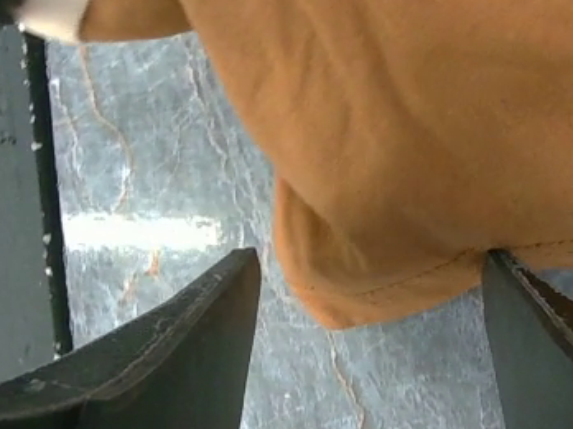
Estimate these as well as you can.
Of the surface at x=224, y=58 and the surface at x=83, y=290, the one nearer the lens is the surface at x=224, y=58.
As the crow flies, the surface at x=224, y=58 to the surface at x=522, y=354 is 7.6 centimetres.
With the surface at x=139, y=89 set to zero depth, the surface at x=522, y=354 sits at -10.1 centimetres.
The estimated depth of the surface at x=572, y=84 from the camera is 10.7 centimetres.
